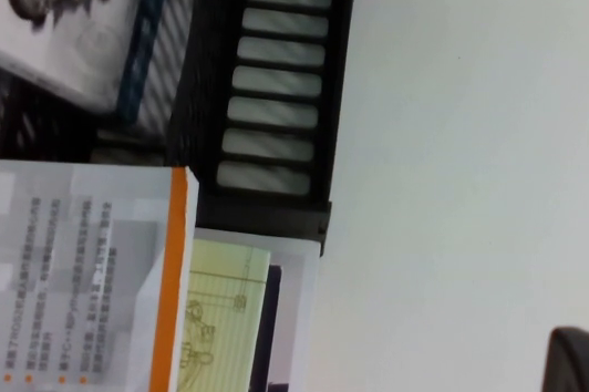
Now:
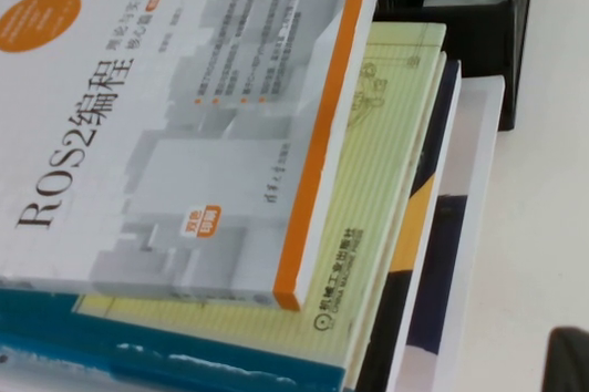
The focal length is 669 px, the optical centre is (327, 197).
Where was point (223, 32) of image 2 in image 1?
[24, 272]
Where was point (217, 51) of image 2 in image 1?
[21, 301]
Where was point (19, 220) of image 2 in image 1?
out of view
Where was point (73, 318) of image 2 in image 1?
out of view
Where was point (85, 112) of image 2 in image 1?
out of view
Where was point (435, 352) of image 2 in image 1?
out of view
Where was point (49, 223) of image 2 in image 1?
out of view
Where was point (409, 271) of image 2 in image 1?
out of view
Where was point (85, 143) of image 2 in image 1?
out of view
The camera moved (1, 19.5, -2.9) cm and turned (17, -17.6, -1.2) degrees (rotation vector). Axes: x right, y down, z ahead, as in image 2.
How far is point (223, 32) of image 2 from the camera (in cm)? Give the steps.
Same point in image 1: (24, 272)
Lens distortion: small
Without the rotation = (24, 272) rotated by (-17, 17.6, 1.2) degrees = (232, 467)
Disparity in y = 467 - 32 = 435 px
Pixels from centre = 467 - 197 = 270 px
Depth = (focal length * move down - pixels from centre * move ahead) / disparity = (669 * 19.5 - 270 * (-2.9)) / 435 = (13045.5 - (-783)) / 435 = 13828.5 / 435 = 31.8 cm
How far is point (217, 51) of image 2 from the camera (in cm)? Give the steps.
Same point in image 1: (21, 301)
Lens distortion: small
Without the rotation = (21, 301) rotated by (-17, 17.6, 1.2) degrees = (226, 498)
Disparity in y = 498 - 51 = 447 px
Pixels from centre = 498 - 197 = 301 px
Depth = (focal length * move down - pixels from centre * move ahead) / disparity = (669 * 19.5 - 301 * (-2.9)) / 447 = (13045.5 - (-872.9)) / 447 = 13918.4 / 447 = 31.1 cm
